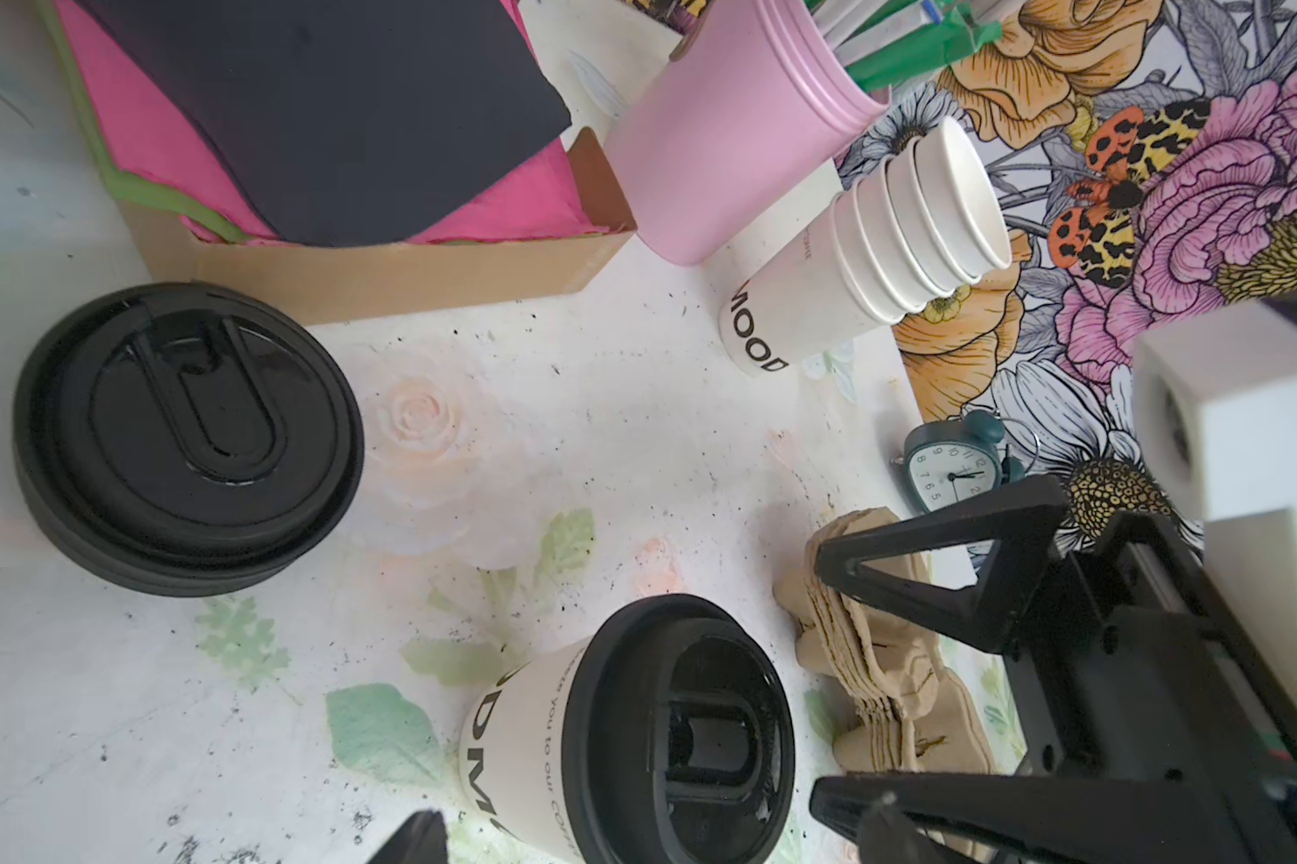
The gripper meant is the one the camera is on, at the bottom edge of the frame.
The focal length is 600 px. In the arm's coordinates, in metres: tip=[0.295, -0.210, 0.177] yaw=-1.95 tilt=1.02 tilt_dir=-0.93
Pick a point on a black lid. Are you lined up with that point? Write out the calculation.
Black lid: at (189, 430)
Spot straight below the gripper: (360, 786)
Offset right in the image: about -0.071 m
Offset up in the image: about 0.091 m
Image right, in the arm's axes = (cos(yaw), sin(yaw)) = (cos(-1.95), sin(-1.95)) = (-0.370, -0.929)
Image up, in the arm's axes = (-sin(yaw), cos(yaw)) = (0.929, -0.370)
Move = offset right * image right + offset up * image up = -0.071 * (-0.370, -0.929) + 0.091 * (0.929, -0.370) = (0.111, 0.032) m
New position = tip + move = (0.295, -0.210) + (0.111, 0.032) = (0.406, -0.178) m
Distance to move = sqrt(0.111^2 + 0.032^2) = 0.116 m
Lined up (within 0.02 m)? 0.116 >= 0.02, so no
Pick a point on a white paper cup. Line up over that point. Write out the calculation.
White paper cup: at (799, 308)
Spot straight below the gripper: (360, 786)
Offset right in the image: about 0.217 m
Offset up in the image: about 0.264 m
Image right, in the arm's axes = (cos(yaw), sin(yaw)) = (cos(-1.95), sin(-1.95)) = (-0.370, -0.929)
Image up, in the arm's axes = (-sin(yaw), cos(yaw)) = (0.929, -0.370)
Move = offset right * image right + offset up * image up = 0.217 * (-0.370, -0.929) + 0.264 * (0.929, -0.370) = (0.165, -0.299) m
New position = tip + move = (0.295, -0.210) + (0.165, -0.299) = (0.460, -0.509) m
Distance to move = sqrt(0.165^2 + (-0.299)^2) = 0.342 m
Lined up already (within 0.02 m)? 0.342 >= 0.02, so no
